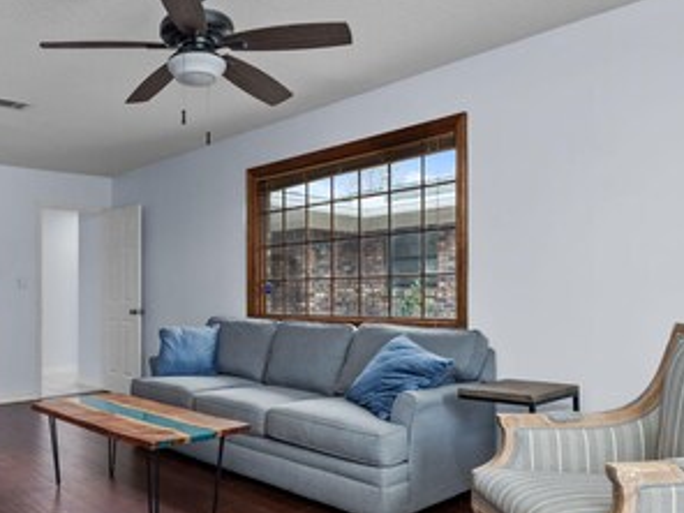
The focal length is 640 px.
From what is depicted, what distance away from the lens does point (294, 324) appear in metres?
4.65

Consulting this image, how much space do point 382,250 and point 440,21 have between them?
1634 mm

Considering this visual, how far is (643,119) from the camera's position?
3.50m

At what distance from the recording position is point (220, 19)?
262cm

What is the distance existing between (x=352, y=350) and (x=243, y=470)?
107cm

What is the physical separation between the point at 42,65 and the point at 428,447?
3.07 m

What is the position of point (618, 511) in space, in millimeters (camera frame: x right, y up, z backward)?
(746, -727, -1983)

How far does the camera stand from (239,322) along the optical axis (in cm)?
500

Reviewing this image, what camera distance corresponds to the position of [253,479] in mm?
3690

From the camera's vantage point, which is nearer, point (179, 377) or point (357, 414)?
point (357, 414)

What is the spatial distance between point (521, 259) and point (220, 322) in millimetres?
2401

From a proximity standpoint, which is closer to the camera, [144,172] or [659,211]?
[659,211]

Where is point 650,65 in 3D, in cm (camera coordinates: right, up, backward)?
(139, 89, -349)

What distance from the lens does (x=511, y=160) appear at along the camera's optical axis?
3944 mm

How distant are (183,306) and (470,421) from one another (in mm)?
3231

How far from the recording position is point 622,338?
11.5 ft

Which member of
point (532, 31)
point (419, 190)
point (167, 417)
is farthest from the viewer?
point (419, 190)

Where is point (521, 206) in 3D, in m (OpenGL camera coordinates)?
(0.94, 0.26, -3.90)

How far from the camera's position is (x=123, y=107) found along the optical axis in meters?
4.53

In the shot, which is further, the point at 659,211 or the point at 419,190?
the point at 419,190

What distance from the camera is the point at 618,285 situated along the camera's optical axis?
355 centimetres

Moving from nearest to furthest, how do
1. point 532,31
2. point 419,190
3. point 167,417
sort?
point 167,417, point 532,31, point 419,190

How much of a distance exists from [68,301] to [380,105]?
220 inches
